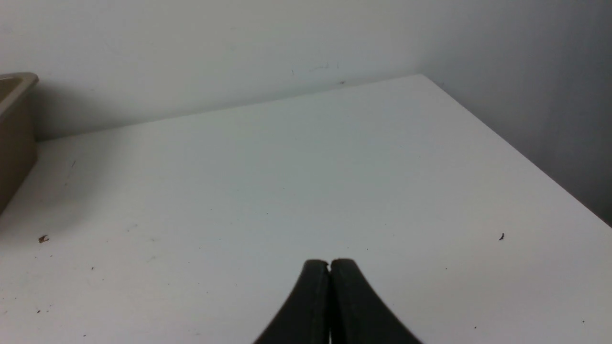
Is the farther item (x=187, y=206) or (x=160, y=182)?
(x=160, y=182)

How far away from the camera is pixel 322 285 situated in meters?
0.10

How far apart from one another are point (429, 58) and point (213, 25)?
0.29 metres

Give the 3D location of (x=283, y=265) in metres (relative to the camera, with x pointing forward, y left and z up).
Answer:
(0.331, 0.024, -0.066)

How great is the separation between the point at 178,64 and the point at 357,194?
292mm

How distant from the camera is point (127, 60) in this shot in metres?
0.52

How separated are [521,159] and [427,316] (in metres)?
0.21

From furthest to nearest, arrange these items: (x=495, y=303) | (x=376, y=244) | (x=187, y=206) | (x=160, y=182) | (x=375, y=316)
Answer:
(x=160, y=182)
(x=187, y=206)
(x=376, y=244)
(x=495, y=303)
(x=375, y=316)

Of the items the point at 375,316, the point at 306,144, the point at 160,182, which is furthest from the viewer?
the point at 306,144

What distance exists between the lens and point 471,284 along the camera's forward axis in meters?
0.30

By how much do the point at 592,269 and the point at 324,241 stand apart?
0.629 feet

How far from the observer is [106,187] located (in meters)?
0.44

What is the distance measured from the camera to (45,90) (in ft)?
1.69

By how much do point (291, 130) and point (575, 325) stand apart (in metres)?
0.34

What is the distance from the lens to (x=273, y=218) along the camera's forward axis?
378 millimetres

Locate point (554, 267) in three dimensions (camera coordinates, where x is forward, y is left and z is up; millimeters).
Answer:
(308, -169, -62)

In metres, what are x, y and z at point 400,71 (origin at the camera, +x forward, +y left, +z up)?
(0.607, -0.120, 0.152)

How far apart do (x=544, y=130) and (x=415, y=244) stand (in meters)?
0.48

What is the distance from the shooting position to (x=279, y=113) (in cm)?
54.4

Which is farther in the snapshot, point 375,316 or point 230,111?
point 230,111

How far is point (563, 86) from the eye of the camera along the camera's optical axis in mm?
660

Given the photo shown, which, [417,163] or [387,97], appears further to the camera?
[387,97]

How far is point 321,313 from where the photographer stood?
8.7 cm
